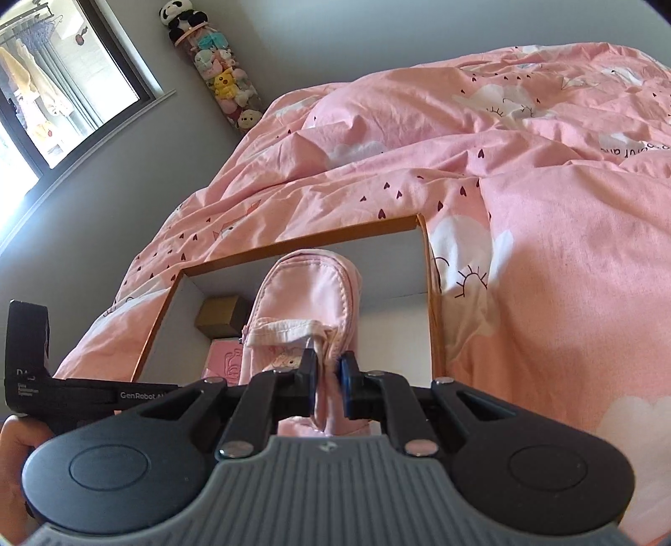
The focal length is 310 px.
Operator: distance from camera to the surface at (x=200, y=270)?
Robot: 360 millimetres
Operator: Camera-to-surface at (x=189, y=303) range?
Robot: 373 millimetres
Operator: Which sits in front relative to the camera, the surface at (x=141, y=162) or the surface at (x=383, y=308)?
Robot: the surface at (x=383, y=308)
